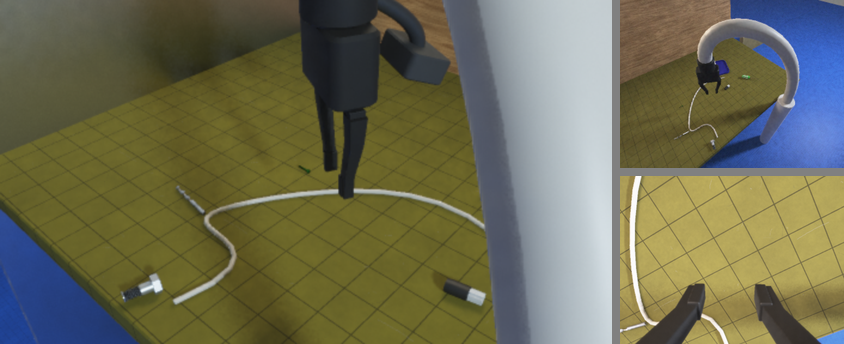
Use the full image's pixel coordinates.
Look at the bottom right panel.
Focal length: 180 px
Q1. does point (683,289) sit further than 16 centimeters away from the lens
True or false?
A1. True.

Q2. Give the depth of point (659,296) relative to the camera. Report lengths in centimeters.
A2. Depth: 25.9 centimeters.

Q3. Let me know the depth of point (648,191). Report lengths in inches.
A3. I'd say 8.3 inches.

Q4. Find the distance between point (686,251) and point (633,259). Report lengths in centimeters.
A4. About 7.2 centimeters apart.

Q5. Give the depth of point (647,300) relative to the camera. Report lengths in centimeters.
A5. Close to 26.1 centimeters.

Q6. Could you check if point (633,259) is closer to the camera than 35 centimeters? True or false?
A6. True.

